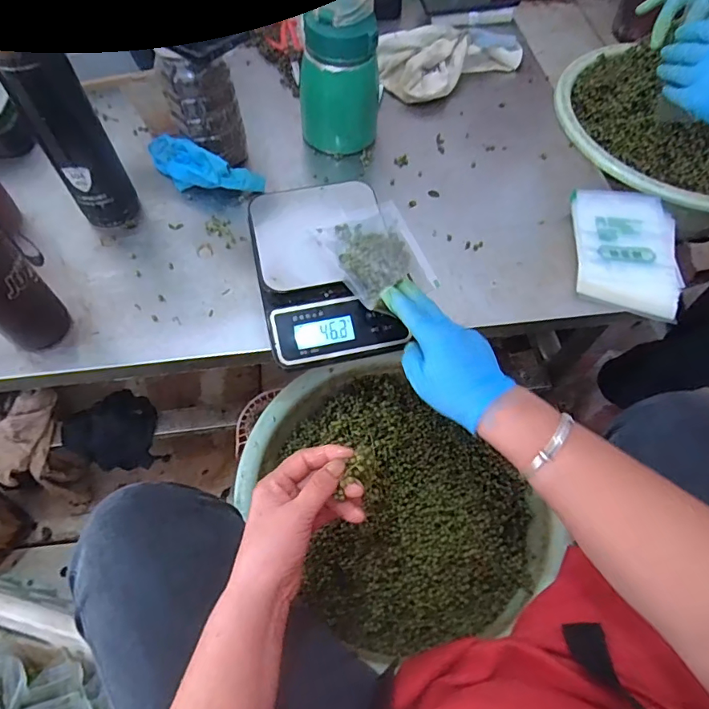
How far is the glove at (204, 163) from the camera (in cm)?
61.1
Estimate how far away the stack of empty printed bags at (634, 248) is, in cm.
56.7
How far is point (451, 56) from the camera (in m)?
0.72
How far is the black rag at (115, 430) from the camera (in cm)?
71.9
